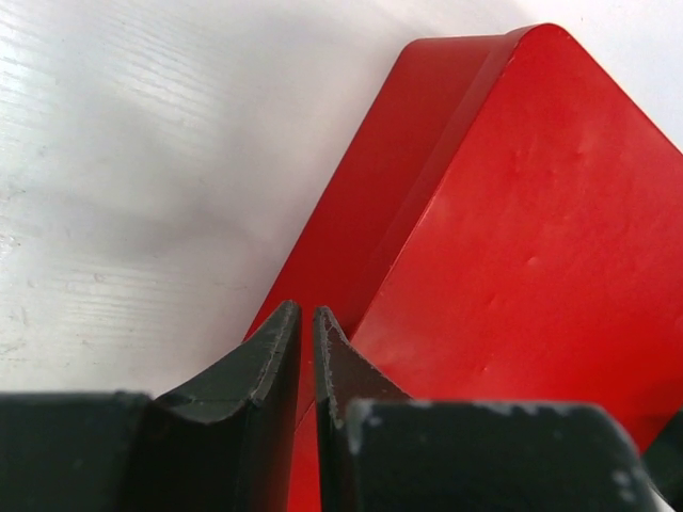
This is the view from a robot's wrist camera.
camera depth of pixel column 617, row 275: 18.5 centimeters
depth order pixel column 378, row 125 vs pixel column 437, row 126 - farther: pixel column 378, row 125
3D dist pixel column 560, row 145 to pixel column 641, row 136: 3.5 centimeters
closer one (pixel column 271, row 221, pixel column 560, row 145): pixel column 560, row 145
